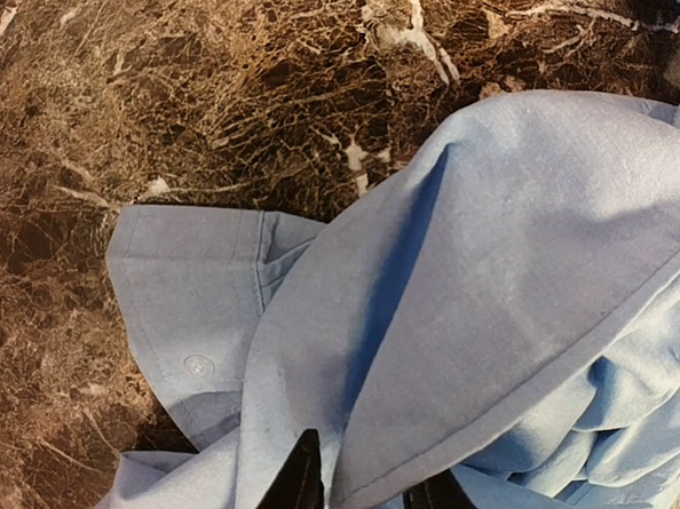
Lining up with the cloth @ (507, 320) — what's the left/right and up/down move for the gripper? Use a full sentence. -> The end effector points straight at the cloth @ (507, 320) after shifting 3.0 centimeters to the right and 4.0 centimeters up.
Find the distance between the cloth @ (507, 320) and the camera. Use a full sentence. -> The cloth @ (507, 320) lies at roughly 7.6 centimeters from the camera.
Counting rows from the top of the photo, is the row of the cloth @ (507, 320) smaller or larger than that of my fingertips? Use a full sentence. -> The row number is smaller for the cloth @ (507, 320).
